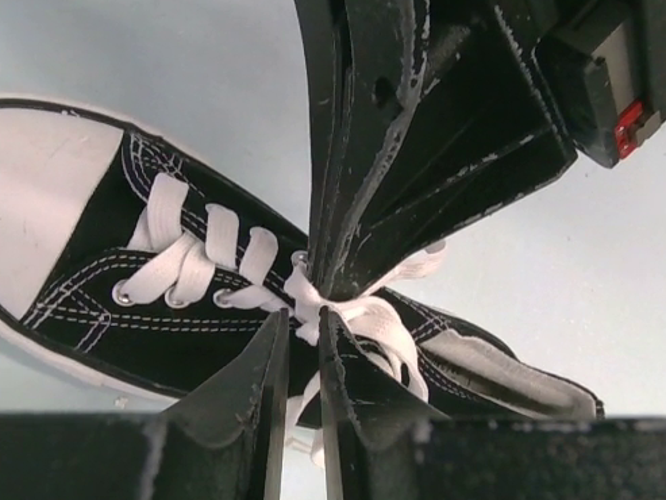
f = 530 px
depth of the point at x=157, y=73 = 21.7 centimeters
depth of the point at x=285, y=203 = 23.5 centimeters
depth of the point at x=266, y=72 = 23.5 centimeters
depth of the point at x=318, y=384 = 19.0 centimeters
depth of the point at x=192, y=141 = 22.1 centimeters
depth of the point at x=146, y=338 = 17.8 centimeters
